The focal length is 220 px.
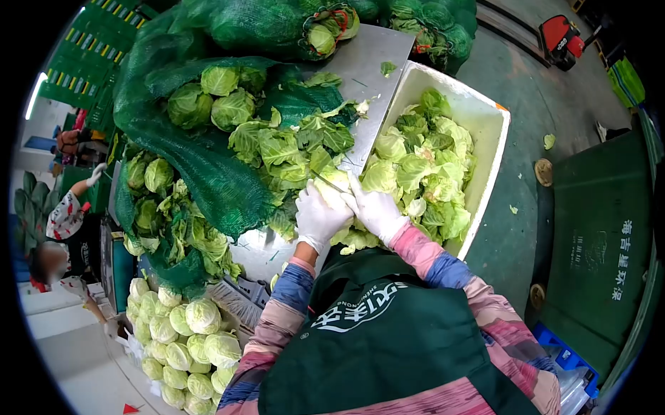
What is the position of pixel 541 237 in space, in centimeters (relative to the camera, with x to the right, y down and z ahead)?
(158.0, 21.8, 106.9)

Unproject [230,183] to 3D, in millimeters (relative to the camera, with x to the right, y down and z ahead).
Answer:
(-251, -59, 495)

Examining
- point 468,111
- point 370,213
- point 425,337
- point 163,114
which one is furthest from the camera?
point 468,111

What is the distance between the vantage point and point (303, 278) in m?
0.357

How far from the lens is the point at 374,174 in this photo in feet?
1.946

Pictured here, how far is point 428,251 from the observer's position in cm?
34.6

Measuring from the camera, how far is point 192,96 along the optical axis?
1.454ft

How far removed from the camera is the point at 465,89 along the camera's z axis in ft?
1.965

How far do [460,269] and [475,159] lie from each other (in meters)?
0.658

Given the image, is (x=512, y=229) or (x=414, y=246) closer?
(x=414, y=246)

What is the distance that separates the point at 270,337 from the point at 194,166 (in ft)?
1.418

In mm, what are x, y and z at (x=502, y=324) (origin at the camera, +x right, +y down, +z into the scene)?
(219, 152, 187)

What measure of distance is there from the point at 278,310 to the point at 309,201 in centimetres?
21.2

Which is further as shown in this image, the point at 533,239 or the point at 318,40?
the point at 533,239

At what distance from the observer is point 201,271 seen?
59.2 cm

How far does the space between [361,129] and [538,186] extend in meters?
1.543

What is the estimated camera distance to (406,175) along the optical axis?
1.941 ft

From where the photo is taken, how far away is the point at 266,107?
622mm

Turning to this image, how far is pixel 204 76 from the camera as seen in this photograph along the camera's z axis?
1.418 ft

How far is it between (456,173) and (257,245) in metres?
0.681

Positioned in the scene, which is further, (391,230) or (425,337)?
(391,230)

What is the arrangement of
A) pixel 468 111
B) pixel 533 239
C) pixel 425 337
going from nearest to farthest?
pixel 425 337 < pixel 468 111 < pixel 533 239

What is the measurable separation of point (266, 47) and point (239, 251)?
0.606 m
